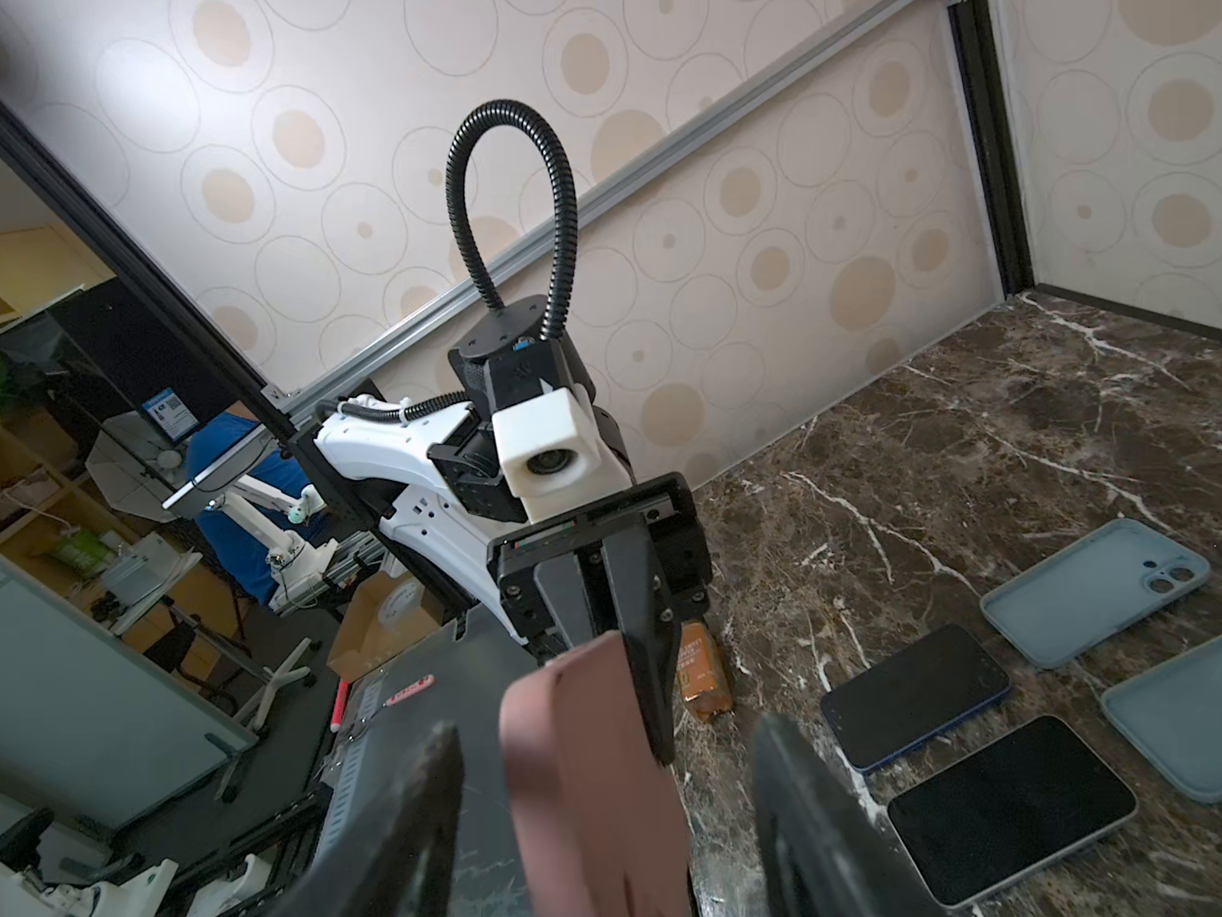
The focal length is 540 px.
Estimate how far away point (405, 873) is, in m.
0.070
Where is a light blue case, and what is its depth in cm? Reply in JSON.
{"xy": [1122, 571], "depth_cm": 45.6}
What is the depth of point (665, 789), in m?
0.181
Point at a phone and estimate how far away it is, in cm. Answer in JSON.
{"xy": [1032, 798], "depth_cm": 37.9}
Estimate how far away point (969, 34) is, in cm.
67.5
